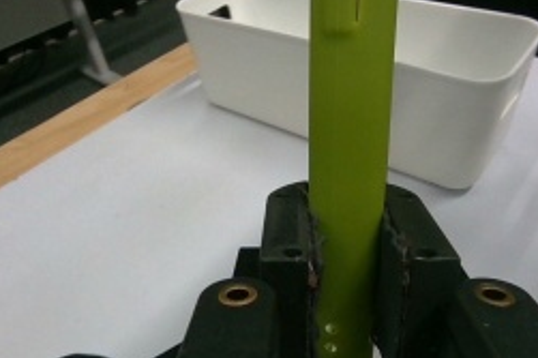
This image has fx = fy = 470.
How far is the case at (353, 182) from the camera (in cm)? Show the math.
True span ~ 1.4 cm
Edge pixels: (308, 181), (383, 184)
Span in pixels = sqrt((383 - 308)**2 + (184 - 181)**2) = 75 px
Distance = focal length * true span / span in pixels = 470 * 1.4 / 75 = 8.8 cm
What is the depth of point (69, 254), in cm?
32.6
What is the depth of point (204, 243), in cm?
32.3
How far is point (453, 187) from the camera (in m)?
0.332
